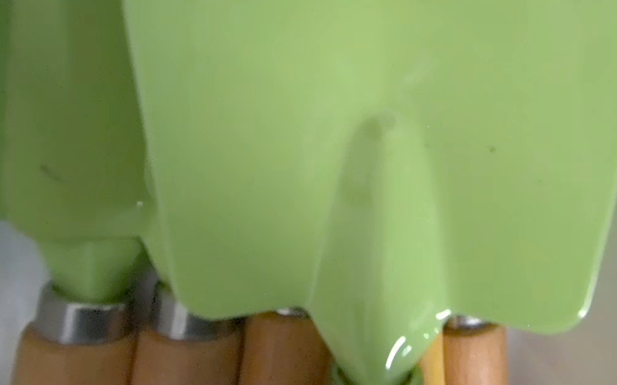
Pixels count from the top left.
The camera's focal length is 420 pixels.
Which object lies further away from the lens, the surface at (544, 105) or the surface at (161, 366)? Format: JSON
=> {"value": "surface at (161, 366)"}
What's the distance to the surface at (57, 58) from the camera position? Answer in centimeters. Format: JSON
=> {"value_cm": 6.6}
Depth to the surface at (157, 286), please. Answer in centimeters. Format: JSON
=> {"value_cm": 9.1}
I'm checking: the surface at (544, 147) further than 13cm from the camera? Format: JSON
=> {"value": false}
